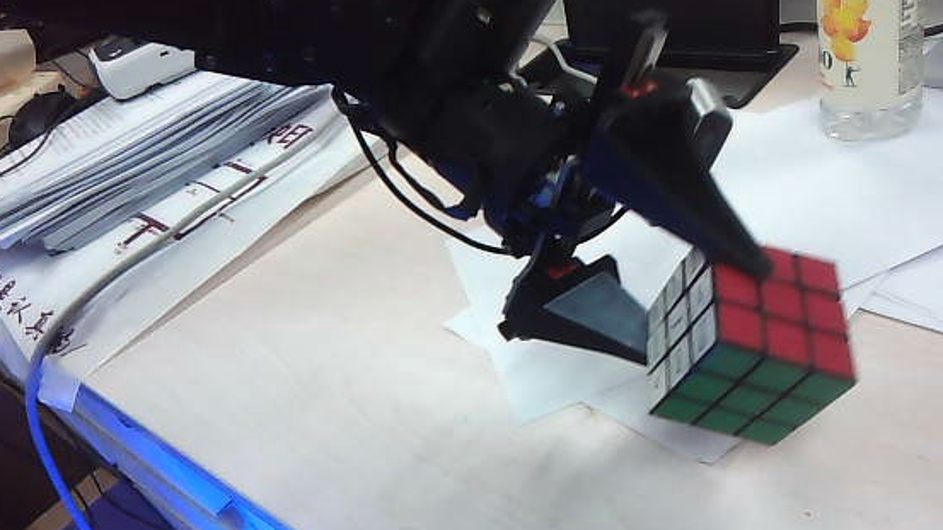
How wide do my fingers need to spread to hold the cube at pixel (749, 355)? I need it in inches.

3.2

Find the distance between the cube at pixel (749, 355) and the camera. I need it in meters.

0.286

